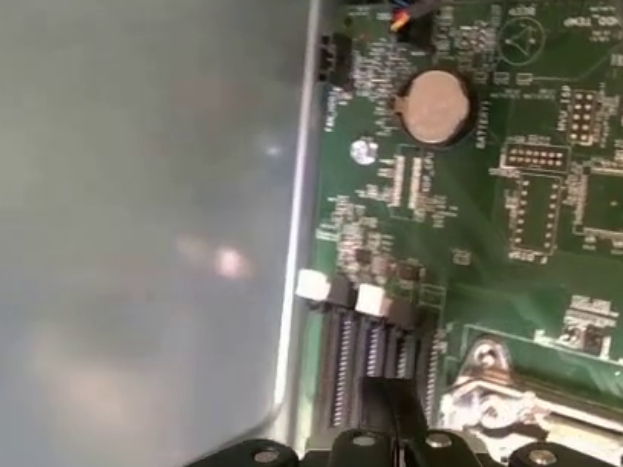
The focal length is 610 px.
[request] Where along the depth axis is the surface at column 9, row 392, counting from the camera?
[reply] Maybe 0.126 m.
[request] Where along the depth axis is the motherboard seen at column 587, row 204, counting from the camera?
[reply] Maybe 0.146 m.
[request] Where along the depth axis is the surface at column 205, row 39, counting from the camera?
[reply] Maybe 0.151 m.
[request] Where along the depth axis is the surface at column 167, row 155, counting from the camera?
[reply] Maybe 0.147 m.
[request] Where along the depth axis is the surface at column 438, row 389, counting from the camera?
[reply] Maybe 0.173 m.
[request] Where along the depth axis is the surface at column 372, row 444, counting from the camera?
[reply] Maybe 0.114 m.
